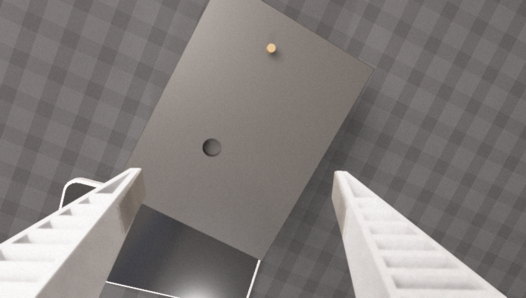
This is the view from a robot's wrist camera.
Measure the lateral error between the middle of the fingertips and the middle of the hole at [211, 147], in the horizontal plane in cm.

1.4

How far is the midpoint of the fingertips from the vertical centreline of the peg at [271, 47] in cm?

5.6

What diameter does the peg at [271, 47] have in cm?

0.4

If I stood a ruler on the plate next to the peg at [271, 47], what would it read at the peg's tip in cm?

0.8

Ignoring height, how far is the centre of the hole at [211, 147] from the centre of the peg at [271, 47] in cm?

6.1

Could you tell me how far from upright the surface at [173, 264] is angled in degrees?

90

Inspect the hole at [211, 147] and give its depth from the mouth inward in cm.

0.7

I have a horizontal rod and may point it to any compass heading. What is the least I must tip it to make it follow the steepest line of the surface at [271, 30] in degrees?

0

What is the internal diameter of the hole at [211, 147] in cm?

1.0

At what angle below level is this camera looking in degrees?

79

